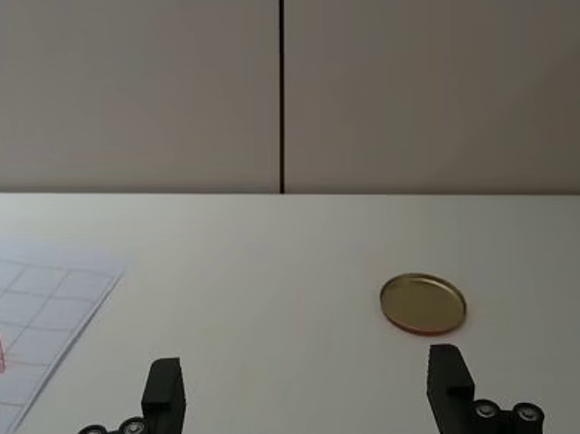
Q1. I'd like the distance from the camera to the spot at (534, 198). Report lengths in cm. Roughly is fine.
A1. approx. 58 cm

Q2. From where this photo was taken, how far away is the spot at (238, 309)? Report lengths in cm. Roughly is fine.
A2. approx. 45 cm

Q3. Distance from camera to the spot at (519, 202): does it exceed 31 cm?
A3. yep

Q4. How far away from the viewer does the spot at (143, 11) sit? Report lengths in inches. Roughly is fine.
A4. approx. 19 in

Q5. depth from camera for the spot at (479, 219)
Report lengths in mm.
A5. approx. 548 mm

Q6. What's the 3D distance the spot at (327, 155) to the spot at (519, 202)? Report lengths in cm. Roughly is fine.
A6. approx. 19 cm

